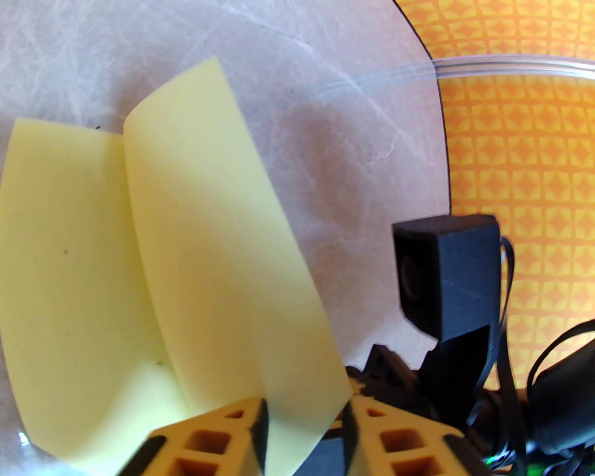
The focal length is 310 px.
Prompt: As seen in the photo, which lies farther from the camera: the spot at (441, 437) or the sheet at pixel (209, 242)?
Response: The more distant is the sheet at pixel (209, 242).

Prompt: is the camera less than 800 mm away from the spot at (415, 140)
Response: Yes

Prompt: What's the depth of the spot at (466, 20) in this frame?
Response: Looks like 369 mm.

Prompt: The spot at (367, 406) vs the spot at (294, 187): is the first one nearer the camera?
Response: Yes

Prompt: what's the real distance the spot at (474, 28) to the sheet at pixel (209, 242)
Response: Close to 624 mm.

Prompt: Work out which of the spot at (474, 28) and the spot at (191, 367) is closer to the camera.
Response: Going with the spot at (191, 367).

